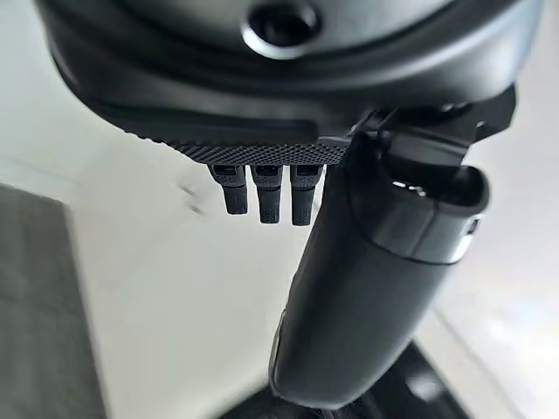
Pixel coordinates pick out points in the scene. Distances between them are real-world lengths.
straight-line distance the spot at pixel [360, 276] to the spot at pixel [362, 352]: 3 cm
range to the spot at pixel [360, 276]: 7 cm
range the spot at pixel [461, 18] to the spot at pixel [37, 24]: 94 cm
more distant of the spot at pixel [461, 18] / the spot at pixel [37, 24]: the spot at pixel [37, 24]
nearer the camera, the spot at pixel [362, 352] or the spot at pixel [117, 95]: the spot at pixel [117, 95]
